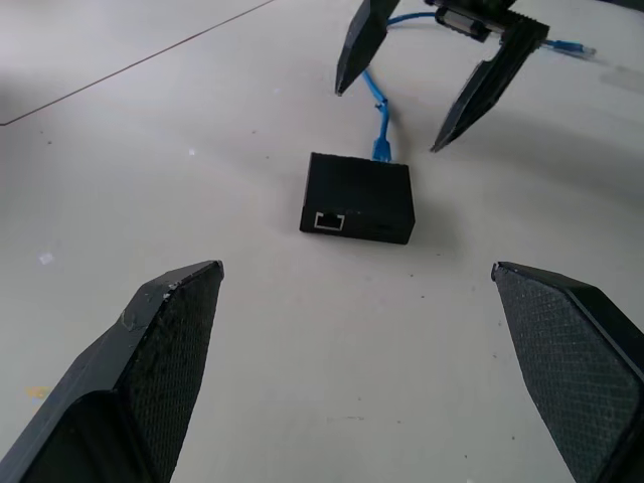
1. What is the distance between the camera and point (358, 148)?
26.1 cm
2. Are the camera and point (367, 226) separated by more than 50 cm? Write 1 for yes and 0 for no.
0
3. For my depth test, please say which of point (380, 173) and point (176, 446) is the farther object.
point (380, 173)
